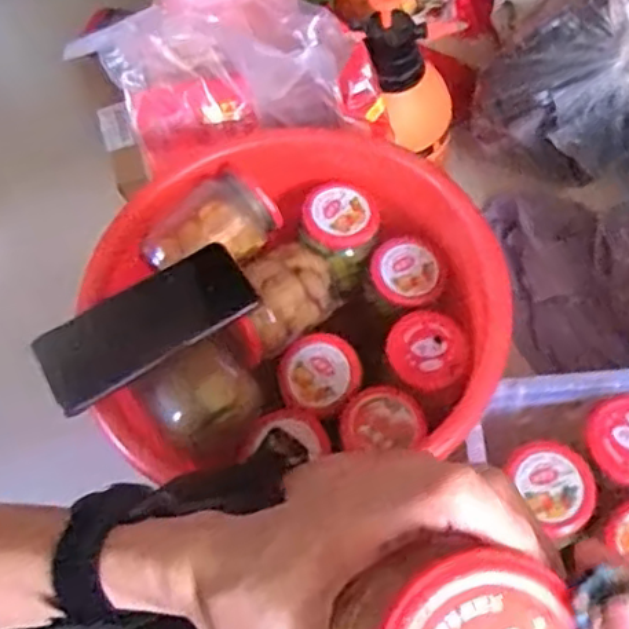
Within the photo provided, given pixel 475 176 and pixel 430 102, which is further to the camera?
pixel 475 176

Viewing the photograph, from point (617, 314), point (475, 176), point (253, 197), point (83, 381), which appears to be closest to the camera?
point (83, 381)

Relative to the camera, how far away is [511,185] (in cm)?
103.3

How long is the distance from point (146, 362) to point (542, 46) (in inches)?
21.59

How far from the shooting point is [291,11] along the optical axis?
29.04 inches

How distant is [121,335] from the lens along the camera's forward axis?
62.6cm

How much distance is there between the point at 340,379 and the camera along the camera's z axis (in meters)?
0.694

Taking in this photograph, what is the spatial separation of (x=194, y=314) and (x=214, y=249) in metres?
0.065

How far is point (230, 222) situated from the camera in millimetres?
709

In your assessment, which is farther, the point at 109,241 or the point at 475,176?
the point at 475,176

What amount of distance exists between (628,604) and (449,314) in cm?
47.2

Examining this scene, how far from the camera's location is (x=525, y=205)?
3.249 feet

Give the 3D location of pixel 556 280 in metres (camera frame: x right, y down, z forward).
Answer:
(0.297, -0.043, 0.919)

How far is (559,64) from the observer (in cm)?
80.4

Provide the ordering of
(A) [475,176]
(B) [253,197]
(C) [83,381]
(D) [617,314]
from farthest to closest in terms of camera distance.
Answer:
(A) [475,176]
(D) [617,314]
(B) [253,197]
(C) [83,381]

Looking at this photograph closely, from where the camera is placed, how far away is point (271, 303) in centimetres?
68.7

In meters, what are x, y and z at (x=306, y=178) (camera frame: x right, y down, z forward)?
(-0.007, -0.131, 0.728)

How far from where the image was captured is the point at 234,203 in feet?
2.364

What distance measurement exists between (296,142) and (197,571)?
1.566 feet

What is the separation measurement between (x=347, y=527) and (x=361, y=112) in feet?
1.746

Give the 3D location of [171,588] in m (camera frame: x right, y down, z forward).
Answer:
(-0.051, 0.099, 0.305)

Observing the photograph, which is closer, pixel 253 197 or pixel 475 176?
pixel 253 197

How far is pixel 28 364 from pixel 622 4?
91.4 cm
